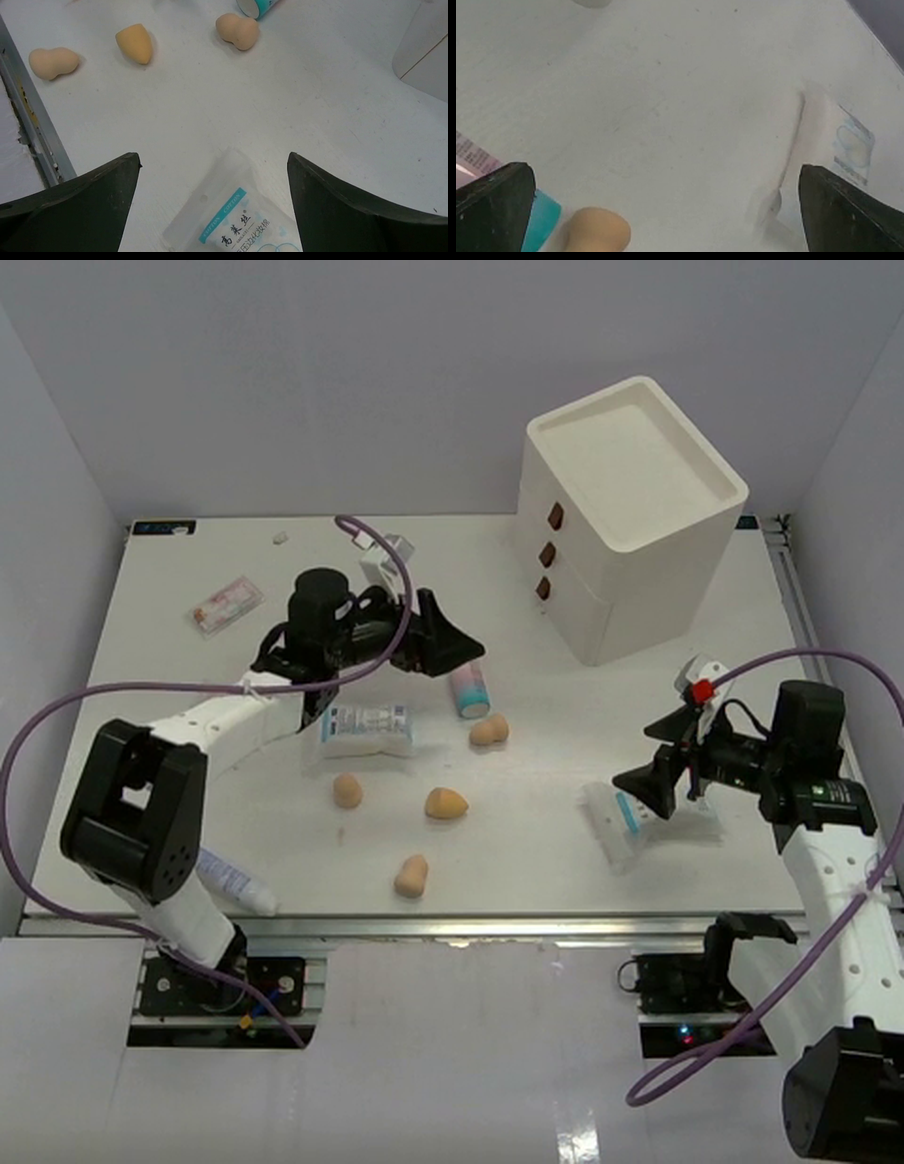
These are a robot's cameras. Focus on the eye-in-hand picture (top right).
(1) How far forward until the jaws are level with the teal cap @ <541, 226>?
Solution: About 0.040 metres along the axis.
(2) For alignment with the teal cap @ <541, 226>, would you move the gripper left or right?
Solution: Easy: left.
